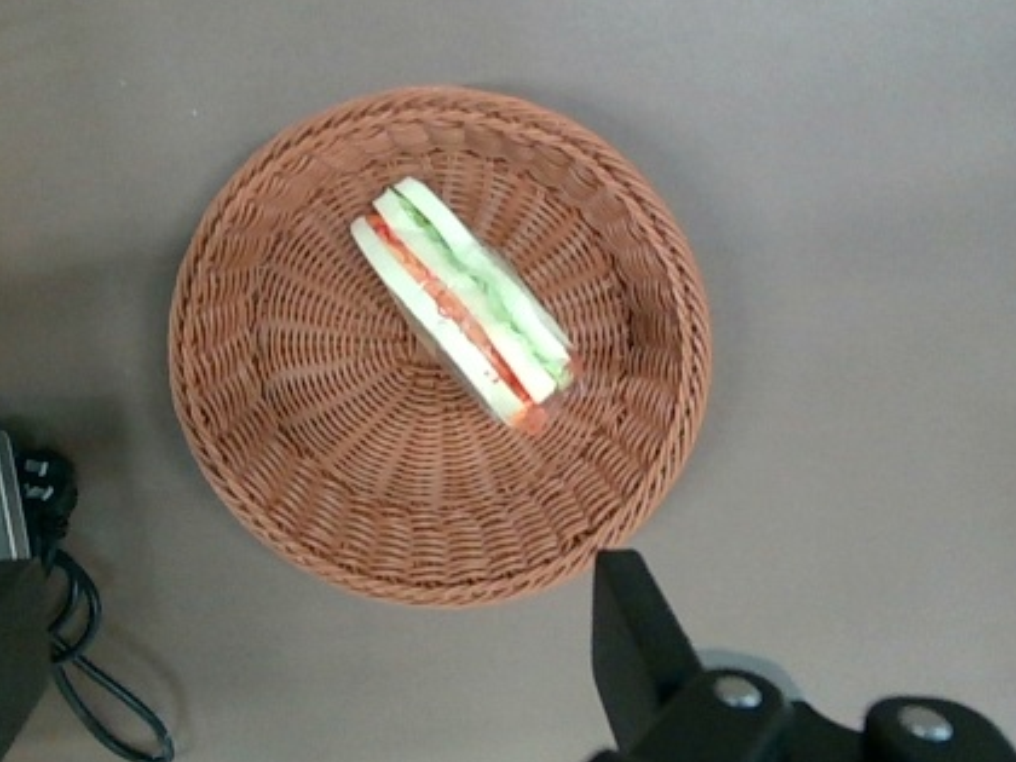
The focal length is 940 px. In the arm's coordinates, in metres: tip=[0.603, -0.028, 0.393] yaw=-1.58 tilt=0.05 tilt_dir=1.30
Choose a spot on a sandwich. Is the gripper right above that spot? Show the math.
Sandwich: pixel (463, 303)
Where the gripper would land: (449, 255)
Error right in the image ≈ 0.007 m
Error up in the image ≈ -0.020 m
Image right, in the arm's axes = (cos(yaw), sin(yaw)) = (cos(-1.58), sin(-1.58)) = (-0.009, -1.000)
Image up, in the arm's axes = (-sin(yaw), cos(yaw)) = (1.000, -0.009)
Move = error right · image right + error up · image up = 0.007 · (-0.009, -1.000) + (-0.020) · (1.000, -0.009) = (-0.020, -0.007) m
Target = tip + move = (0.603, -0.028) + (-0.020, -0.007) = (0.583, -0.035) m
Length of the move = √((-0.020)² + (-0.007)²) = 0.021 m
Lined up (within 0.02 m)? 0.021 ≥ 0.02, so no
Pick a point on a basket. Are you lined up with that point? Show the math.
Basket: pixel (296, 385)
Where the gripper would land: (449, 255)
Error right in the image ≈ -0.094 m
Error up in the image ≈ -0.088 m
Image right, in the arm's axes = (cos(yaw), sin(yaw)) = (cos(-1.58), sin(-1.58)) = (-0.009, -1.000)
Image up, in the arm's axes = (-sin(yaw), cos(yaw)) = (1.000, -0.009)
Move = error right · image right + error up · image up = -0.094 · (-0.009, -1.000) + (-0.088) · (1.000, -0.009) = (-0.087, 0.095) m
Target = tip + move = (0.603, -0.028) + (-0.087, 0.095) = (0.516, 0.067) m
Length of the move = √((-0.087)² + 0.095²) = 0.129 m
Lined up (within 0.02 m)? 0.129 ≥ 0.02, so no
